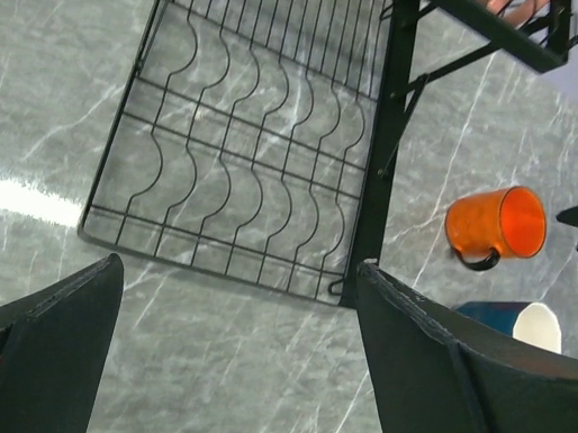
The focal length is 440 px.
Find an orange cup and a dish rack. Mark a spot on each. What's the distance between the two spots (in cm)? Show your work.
Orange cup: pixel (496, 225), depth ≈ 51.6 cm
Dish rack: pixel (246, 169), depth ≈ 47.5 cm
Offset across the image ≈ 30.0 cm
Depth offset = 51.6 - 47.5 = 4.1 cm
Total distance = sqrt(offset across the image^2 + depth offset^2) = sqrt(30.0^2 + 4.1^2) = 30.3 cm
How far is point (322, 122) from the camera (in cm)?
52.0
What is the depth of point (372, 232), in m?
0.48
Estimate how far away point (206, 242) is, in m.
0.45
